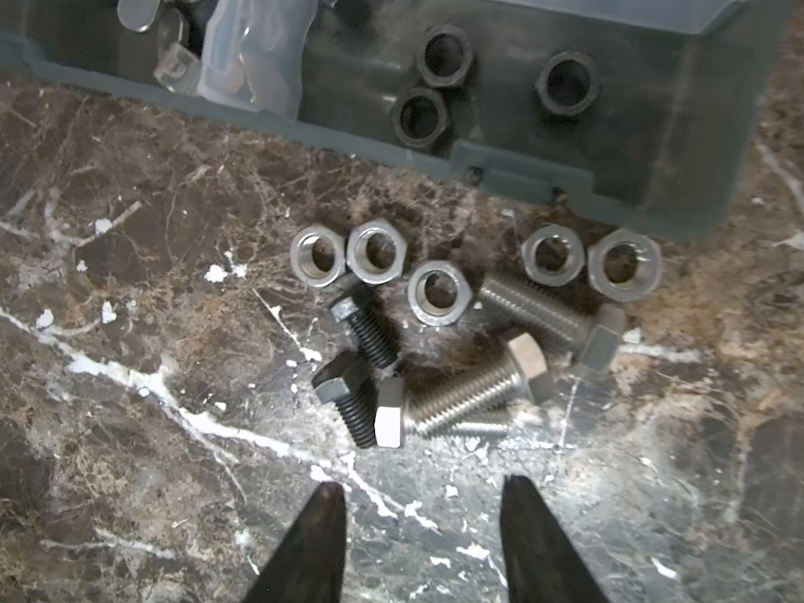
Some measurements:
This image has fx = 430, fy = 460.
- If the arm must stay on the far side of the silver screw at (589, 335) from the black screw at (355, 311), which side of the silver screw at (589, 335) should it be on, left or right?
- right
- As a shutter curtain closes across the frame starting from the right, which is hidden last, the black screw at (355, 311) or the silver screw at (589, 335)?
- the black screw
